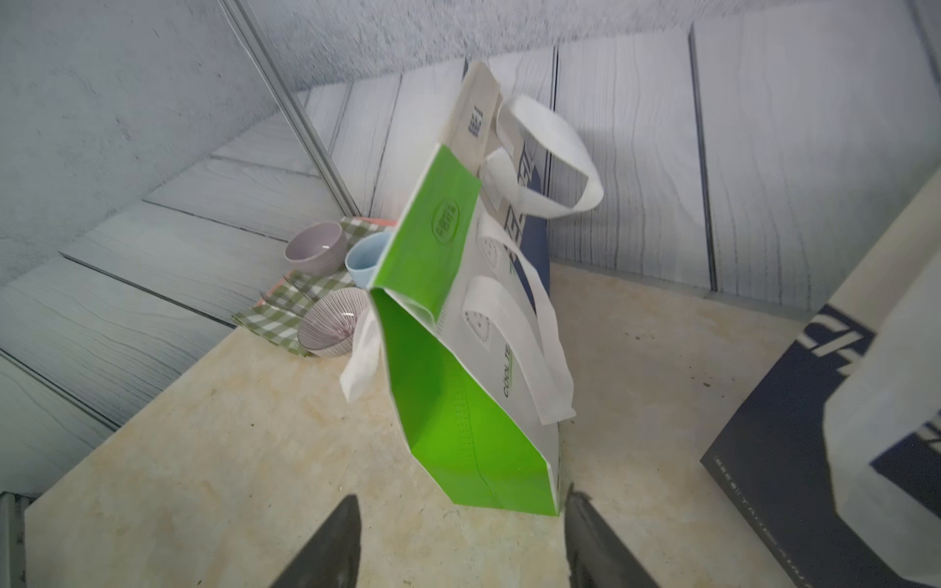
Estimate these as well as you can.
Give the sideways, vertical and forward/back distances from the fingertips to the bag at pixel (465, 325). Use cm. Roughly is fine.
0cm left; 2cm up; 7cm forward

how much do we translate the arm in the plane at right angles to the fingers to target the white handle at pixel (540, 121)
Options: 6cm left; 10cm up | 6cm right; 10cm down | 6cm left; 10cm down | 6cm right; 10cm up
6cm right; 10cm up

find the forward offset of the white handle at pixel (540, 121) from the fingertips along the tool axis
Options: 11cm | 26cm | 17cm | 7cm
26cm

